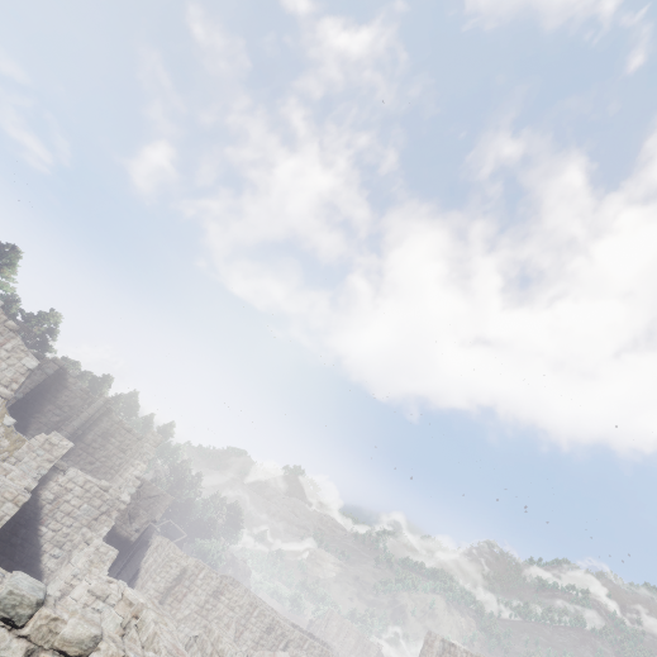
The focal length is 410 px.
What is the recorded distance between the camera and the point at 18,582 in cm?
682

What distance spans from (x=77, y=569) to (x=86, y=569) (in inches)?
32.7

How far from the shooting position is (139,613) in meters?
10.9

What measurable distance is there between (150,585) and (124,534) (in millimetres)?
14052

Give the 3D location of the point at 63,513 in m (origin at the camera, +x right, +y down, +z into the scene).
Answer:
(-14.63, 10.39, 23.15)

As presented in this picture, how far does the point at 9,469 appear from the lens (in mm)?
18119

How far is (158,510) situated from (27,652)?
131ft

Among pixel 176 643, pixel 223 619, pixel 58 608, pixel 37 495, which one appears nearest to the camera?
pixel 58 608

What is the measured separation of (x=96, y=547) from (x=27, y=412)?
53.9ft

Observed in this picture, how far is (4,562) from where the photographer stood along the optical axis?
21504 millimetres

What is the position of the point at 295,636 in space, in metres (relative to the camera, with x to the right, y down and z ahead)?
(-2.36, 23.08, 29.75)

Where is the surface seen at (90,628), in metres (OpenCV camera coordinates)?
(-4.03, 5.15, 7.01)

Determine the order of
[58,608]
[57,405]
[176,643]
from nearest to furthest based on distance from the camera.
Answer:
[58,608] → [176,643] → [57,405]

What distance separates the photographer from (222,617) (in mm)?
27873

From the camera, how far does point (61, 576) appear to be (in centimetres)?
1839

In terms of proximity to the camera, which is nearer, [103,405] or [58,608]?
[58,608]

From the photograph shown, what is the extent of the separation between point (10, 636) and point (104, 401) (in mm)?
29495

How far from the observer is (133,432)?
1342 inches

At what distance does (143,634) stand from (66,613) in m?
3.89

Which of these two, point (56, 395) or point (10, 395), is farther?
point (56, 395)

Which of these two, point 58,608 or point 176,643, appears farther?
point 176,643

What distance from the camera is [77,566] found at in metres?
18.7

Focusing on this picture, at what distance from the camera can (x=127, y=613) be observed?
1110 cm
